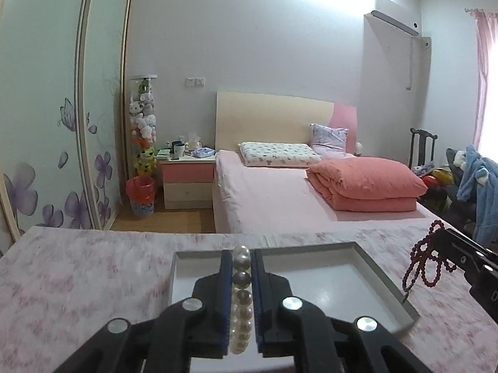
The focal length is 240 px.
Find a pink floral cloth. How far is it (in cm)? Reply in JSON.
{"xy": [59, 285], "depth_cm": 28.9}
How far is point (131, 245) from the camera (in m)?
0.421
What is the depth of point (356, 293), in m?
0.336
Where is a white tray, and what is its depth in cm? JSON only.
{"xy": [337, 278], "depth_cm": 37.1}
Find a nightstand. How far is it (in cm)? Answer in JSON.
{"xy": [188, 176], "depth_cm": 200.7}
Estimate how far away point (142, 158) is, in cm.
200.0
